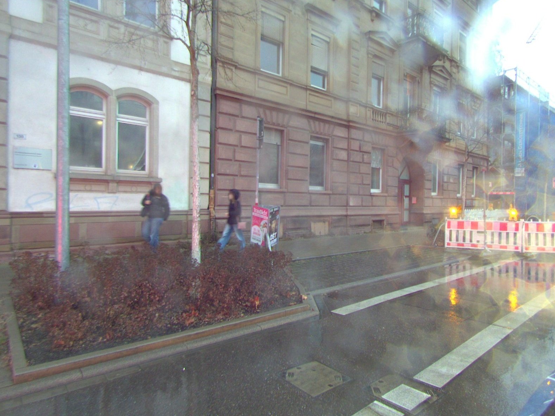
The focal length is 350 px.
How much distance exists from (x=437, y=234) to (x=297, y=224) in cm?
493

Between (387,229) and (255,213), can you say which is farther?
(387,229)

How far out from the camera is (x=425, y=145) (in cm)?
1758

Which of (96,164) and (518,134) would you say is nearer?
(96,164)

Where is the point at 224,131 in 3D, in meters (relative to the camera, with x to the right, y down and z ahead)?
(-1.53, -2.15, 10.19)

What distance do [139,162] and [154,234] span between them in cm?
198

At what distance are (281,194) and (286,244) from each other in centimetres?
187

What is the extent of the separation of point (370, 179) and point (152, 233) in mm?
9570

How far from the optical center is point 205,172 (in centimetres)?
987

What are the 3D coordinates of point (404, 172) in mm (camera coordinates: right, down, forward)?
(6459, -1727, 17850)

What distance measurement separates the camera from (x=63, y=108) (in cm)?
772

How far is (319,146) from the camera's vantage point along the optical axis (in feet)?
43.5

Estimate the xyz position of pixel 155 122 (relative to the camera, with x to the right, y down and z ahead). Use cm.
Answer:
(-316, -212, 902)

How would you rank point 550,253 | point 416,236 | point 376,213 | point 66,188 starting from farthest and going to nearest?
point 376,213
point 416,236
point 550,253
point 66,188

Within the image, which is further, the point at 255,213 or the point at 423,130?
the point at 423,130

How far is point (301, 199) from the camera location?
40.3ft

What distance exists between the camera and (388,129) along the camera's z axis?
50.0 ft

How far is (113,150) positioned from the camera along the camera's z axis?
839cm

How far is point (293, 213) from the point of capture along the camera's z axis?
39.2ft

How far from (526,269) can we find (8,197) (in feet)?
44.7

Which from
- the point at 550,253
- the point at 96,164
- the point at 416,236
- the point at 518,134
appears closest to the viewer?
the point at 96,164

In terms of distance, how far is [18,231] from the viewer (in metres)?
7.23

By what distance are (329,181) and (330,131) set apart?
179cm
